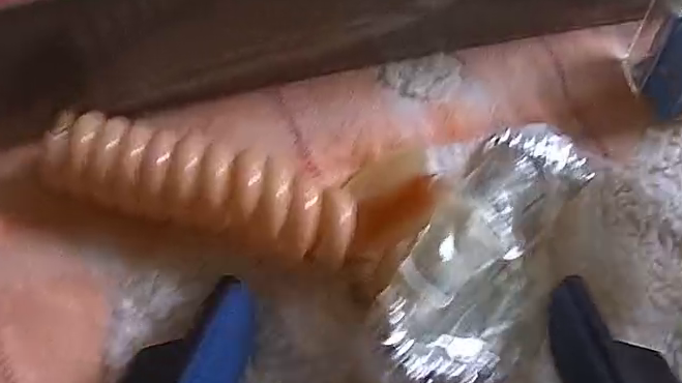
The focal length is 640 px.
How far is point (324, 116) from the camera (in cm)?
14.5
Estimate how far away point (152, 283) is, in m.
0.115
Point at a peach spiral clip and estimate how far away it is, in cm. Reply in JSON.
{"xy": [256, 200], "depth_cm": 11.3}
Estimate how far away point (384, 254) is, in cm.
11.7
